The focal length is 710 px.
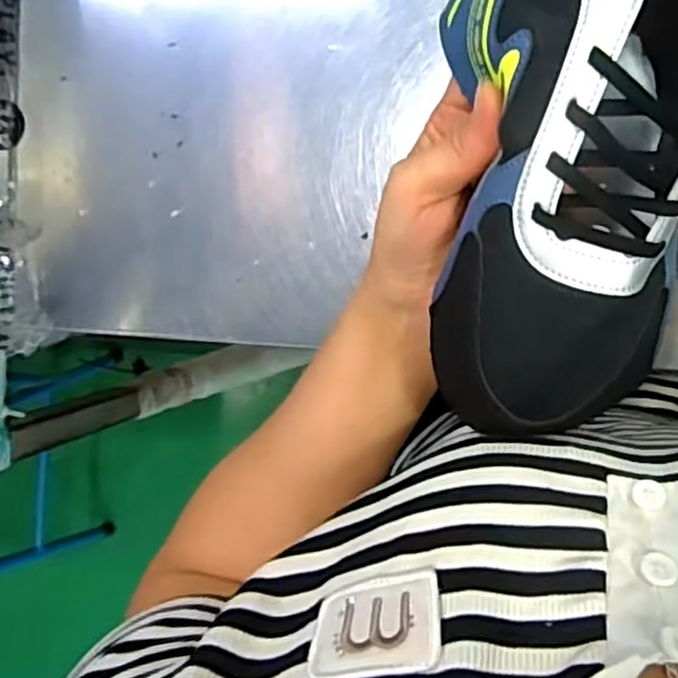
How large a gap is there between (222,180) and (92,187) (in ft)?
0.307

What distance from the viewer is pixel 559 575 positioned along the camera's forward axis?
0.738 ft

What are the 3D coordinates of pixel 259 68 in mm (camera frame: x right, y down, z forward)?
(-50, -175, 459)

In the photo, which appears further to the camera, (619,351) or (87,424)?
(87,424)

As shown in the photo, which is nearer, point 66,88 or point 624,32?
point 624,32

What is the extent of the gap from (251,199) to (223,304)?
0.072 m

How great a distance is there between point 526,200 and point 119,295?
0.343 metres

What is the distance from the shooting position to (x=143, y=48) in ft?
1.597

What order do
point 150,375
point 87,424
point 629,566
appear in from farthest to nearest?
point 150,375, point 87,424, point 629,566

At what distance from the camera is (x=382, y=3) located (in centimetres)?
42.5

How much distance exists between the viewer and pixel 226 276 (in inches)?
19.19

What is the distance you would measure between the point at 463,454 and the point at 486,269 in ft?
0.237

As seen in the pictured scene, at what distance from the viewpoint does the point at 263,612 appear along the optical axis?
0.264m

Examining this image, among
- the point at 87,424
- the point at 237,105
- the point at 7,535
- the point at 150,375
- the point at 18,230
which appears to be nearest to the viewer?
the point at 237,105

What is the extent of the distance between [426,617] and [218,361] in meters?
0.726

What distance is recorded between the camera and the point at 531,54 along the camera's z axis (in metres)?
0.235

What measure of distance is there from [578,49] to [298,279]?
27.2cm

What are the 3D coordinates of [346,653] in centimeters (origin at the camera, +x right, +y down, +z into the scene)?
(0.4, 9.3, 22.8)

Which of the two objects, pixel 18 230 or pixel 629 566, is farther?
pixel 18 230

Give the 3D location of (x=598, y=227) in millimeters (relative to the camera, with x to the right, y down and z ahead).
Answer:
(96, -41, 247)

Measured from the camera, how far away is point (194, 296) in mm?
497

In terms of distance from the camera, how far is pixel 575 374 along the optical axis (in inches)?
10.20

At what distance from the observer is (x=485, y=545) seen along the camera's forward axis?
23.9cm
